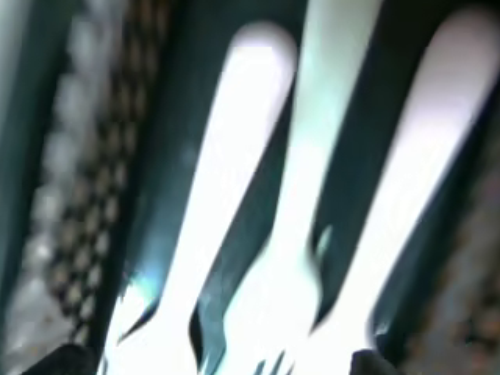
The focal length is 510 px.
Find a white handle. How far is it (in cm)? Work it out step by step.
Location: (258, 71)
Opposite edges: (181, 321), (272, 25)
Apparent span = sqrt((272 - 181)^2 + (321 - 25)^2) = 310 px
True span ≈ 10.4 cm
Depth = focal length * true span / apparent span = 510 * 10.4 / 310 = 17.1 cm
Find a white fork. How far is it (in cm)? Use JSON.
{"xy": [466, 49], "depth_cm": 15.4}
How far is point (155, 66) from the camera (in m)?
0.153
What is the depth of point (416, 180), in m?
0.167
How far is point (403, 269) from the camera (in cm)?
17.2
